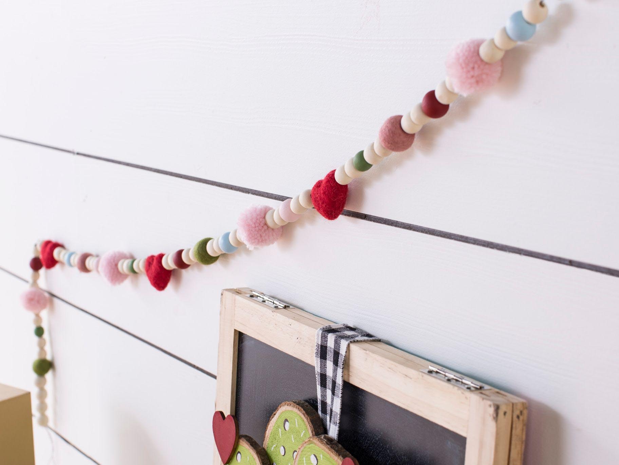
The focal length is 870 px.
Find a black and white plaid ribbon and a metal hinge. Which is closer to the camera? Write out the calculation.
Black and white plaid ribbon: at (334, 370), depth ≈ 65.9 cm
Metal hinge: at (453, 379), depth ≈ 58.8 cm
Compare the depths: 58.8 < 65.9
Closer: metal hinge
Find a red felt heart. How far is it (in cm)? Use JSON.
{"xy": [329, 196], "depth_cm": 67.1}
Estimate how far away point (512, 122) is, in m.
0.575
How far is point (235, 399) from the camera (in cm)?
77.5
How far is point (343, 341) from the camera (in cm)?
65.0
